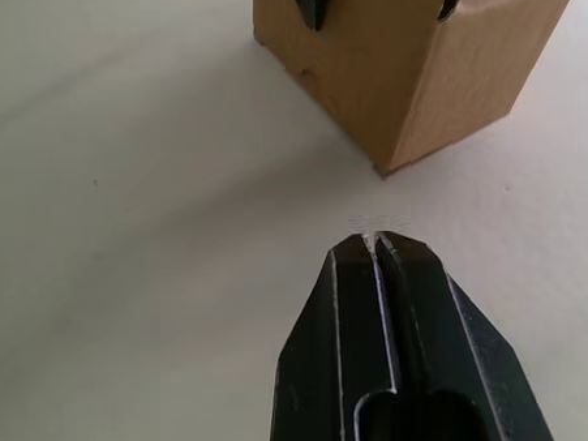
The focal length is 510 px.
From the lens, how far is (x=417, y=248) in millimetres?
82

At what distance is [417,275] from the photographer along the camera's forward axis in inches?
2.93

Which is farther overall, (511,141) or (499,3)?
(511,141)

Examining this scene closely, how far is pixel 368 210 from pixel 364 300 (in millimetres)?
112

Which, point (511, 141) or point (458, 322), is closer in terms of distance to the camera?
point (458, 322)

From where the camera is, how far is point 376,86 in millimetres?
169

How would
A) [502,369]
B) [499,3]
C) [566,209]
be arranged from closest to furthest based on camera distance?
[502,369] → [499,3] → [566,209]

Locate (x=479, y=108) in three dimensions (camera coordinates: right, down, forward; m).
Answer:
(0.069, -0.041, 0.183)

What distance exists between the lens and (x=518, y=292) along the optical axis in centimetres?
17.2

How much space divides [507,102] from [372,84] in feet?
0.205

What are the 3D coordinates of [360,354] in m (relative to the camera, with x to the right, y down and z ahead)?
(0.008, 0.017, 0.064)

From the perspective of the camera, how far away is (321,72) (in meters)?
0.191

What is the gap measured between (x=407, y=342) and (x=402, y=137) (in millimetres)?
118

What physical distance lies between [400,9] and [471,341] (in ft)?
0.360

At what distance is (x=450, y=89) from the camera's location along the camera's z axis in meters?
0.162

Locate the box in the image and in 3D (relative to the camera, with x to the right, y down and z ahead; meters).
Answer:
(419, 20), at (0.035, -0.056, 0.139)

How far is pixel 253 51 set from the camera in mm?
216

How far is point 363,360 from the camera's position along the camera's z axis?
0.063 meters
